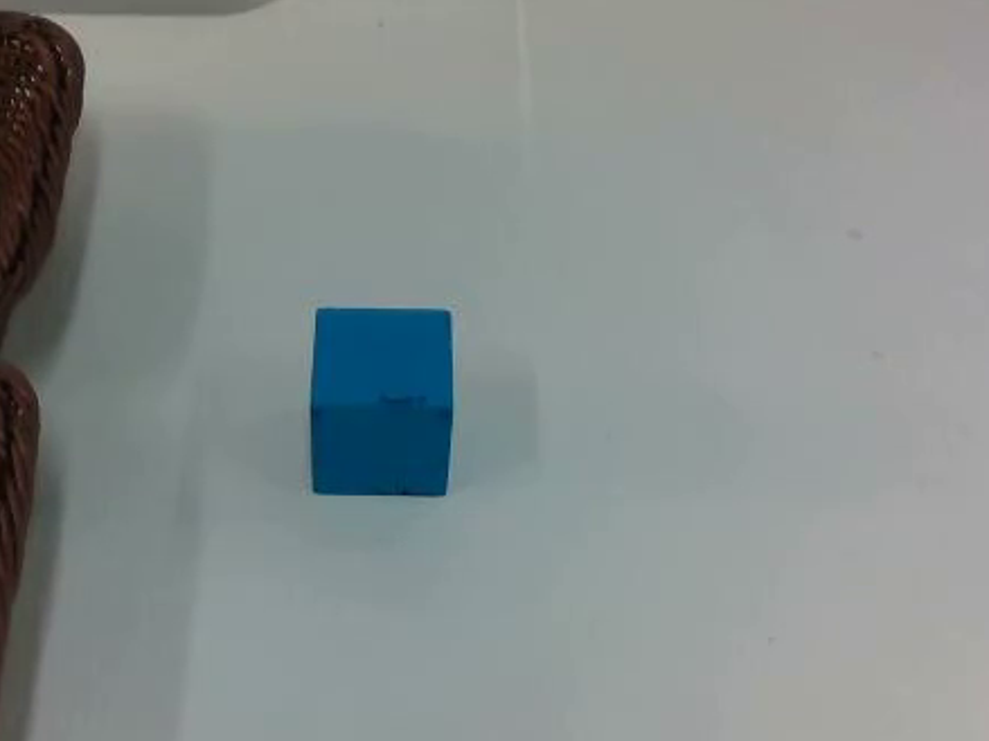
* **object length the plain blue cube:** 0.07m.
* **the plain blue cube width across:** 0.05m.
